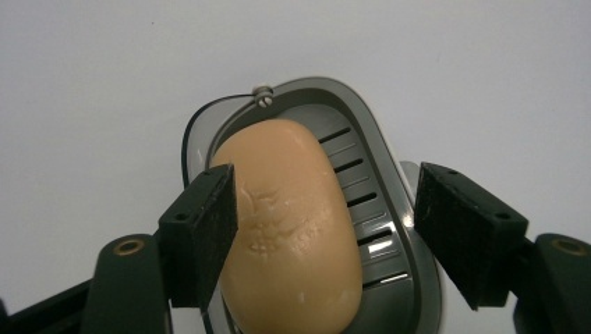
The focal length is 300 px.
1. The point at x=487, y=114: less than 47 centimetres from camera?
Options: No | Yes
Yes
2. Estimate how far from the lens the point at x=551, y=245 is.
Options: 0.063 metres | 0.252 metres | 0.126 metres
0.063 metres
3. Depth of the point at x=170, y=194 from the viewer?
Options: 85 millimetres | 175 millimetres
175 millimetres
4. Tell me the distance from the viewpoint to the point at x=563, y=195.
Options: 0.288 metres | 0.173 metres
0.173 metres
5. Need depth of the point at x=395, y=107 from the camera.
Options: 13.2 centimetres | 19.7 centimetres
19.7 centimetres
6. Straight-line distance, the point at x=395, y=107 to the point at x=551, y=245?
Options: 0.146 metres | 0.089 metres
0.146 metres
